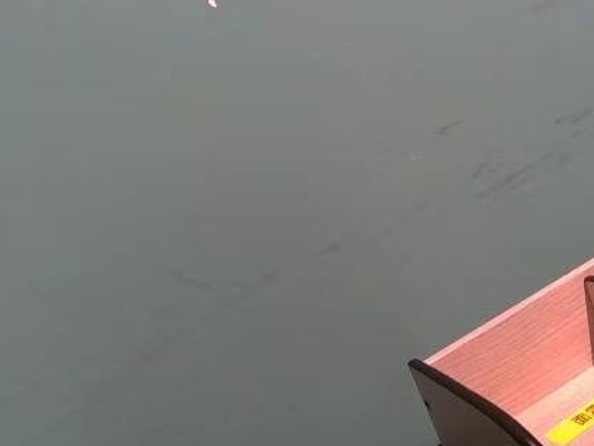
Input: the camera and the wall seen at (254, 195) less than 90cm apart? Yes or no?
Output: Yes.
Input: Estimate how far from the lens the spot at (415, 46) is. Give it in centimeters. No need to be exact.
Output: 39
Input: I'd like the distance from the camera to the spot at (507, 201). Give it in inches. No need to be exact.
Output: 16
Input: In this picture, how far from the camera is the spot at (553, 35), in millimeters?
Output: 407
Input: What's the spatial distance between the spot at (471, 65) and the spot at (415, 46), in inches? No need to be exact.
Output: 2
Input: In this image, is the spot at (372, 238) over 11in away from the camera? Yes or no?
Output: Yes.
